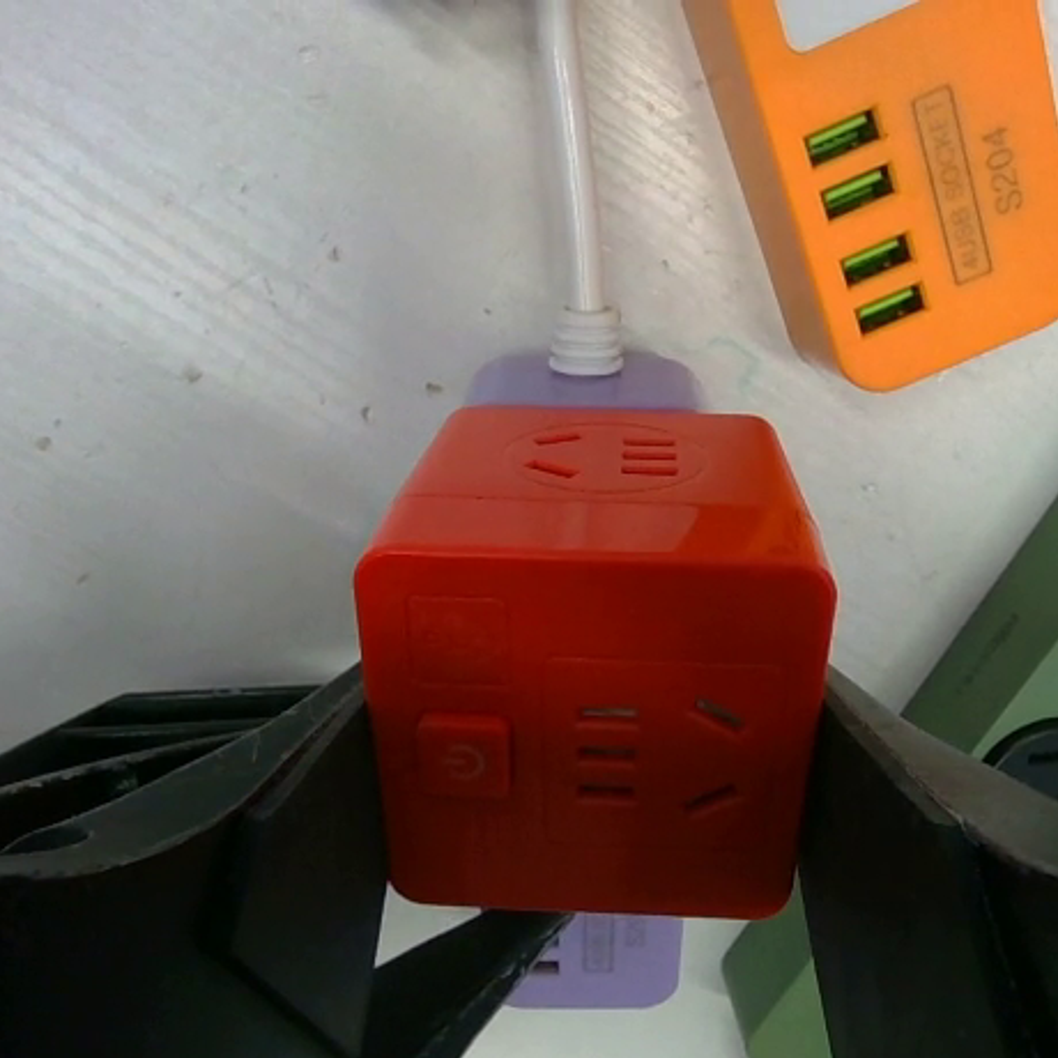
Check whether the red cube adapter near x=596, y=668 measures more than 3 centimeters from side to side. yes
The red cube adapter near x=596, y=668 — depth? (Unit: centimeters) 11.3
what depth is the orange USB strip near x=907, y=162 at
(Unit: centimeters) 15.4
